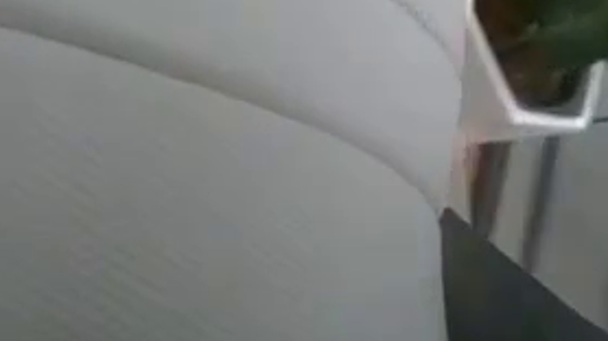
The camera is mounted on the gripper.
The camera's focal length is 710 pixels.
Looking through the camera, the light grey rubber slide at (44, 42) is about 2.3 in away.
Comparing the spot at (580, 31) with the spot at (311, 5), the nearer to the camera is the spot at (311, 5).
The Euclidean distance from the spot at (580, 31) to the light grey rubber slide at (44, 42) measures 14.9 in.
The spot at (407, 256) sits 3.0 in from the camera.
The image puts the spot at (372, 232) at a depth of 2.8 in.
From the viewpoint of this photo, the spot at (396, 123) is 3.0 in away.
Between the spot at (326, 46) and the spot at (407, 256), the distance is 0.9 in.
The spot at (326, 46) has a depth from the camera of 2.8 in.
